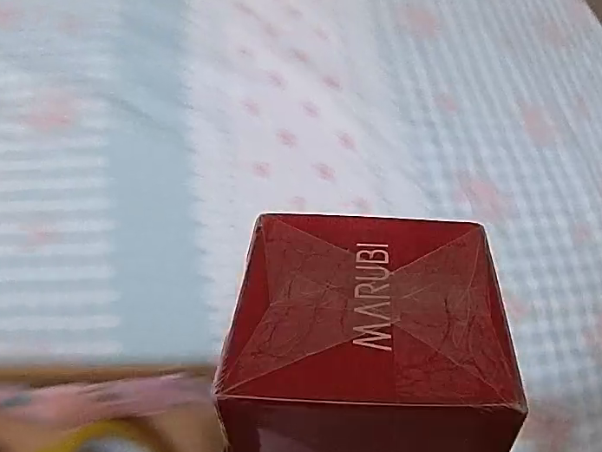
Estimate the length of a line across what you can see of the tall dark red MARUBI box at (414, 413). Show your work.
Actual span ≈ 4.3 cm
Edge pixels: (218, 406), (524, 418)
Span in the image = √((524 − 218)² + (418 − 406)²) = 306 px
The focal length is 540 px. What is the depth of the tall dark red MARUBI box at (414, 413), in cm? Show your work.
Distance from the camera = focal length × actual span ÷ span in the image = 540 × 4.3 ÷ 306 = 7.6 cm
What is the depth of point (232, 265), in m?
0.405
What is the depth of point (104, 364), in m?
0.350
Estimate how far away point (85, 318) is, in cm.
35.8
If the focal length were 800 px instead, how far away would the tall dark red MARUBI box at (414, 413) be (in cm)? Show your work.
Distance from the camera = focal length × actual span ÷ span in the image = 800 × 4.3 ÷ 306 = 11.2 cm
